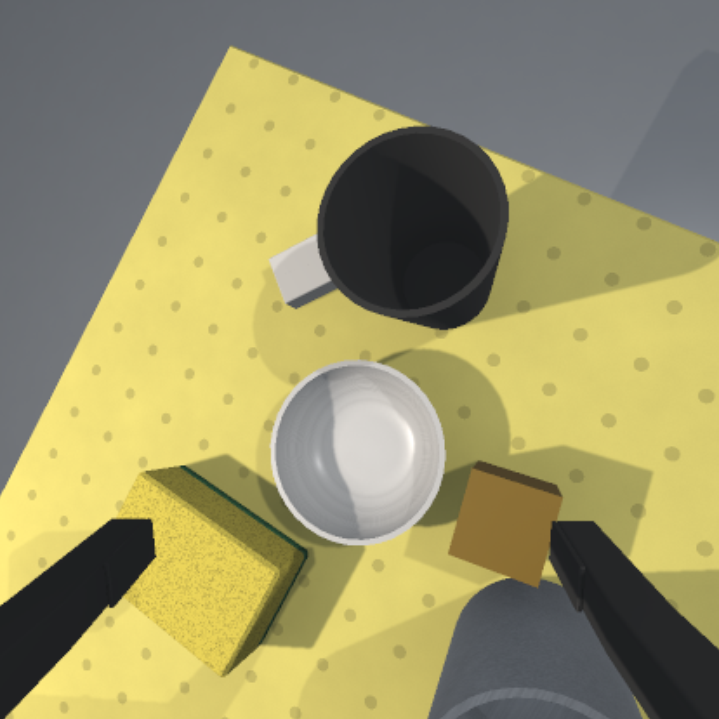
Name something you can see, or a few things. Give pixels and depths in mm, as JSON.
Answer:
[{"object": "cube", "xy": [506, 521], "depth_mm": 231}, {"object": "cup", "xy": [415, 226], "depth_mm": 272}, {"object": "bowl", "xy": [358, 452], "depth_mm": 296}, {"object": "block", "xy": [301, 273], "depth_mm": 305}, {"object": "sponge", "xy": [209, 567], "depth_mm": 277}]

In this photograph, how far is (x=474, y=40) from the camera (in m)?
1.026

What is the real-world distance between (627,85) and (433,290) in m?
0.910

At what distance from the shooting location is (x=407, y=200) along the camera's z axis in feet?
0.813

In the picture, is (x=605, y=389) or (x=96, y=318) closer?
(x=605, y=389)

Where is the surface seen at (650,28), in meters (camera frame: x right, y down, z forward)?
(0.539, -0.613, 0.925)

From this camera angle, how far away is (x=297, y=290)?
0.304 m

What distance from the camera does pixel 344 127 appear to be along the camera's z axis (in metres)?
0.325

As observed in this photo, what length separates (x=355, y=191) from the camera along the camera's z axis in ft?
0.729

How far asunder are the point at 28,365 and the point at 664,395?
1.425m

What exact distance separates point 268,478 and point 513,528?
0.506 ft

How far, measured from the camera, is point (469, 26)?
103.3 cm

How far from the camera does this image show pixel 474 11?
103.3 centimetres

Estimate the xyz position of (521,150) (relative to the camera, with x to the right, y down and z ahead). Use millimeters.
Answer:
(315, -405, 974)

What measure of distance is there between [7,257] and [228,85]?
1286mm

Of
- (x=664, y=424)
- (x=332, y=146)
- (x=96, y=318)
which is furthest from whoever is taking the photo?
(x=96, y=318)

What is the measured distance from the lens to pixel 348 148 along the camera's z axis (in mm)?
323

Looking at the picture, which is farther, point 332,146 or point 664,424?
point 332,146
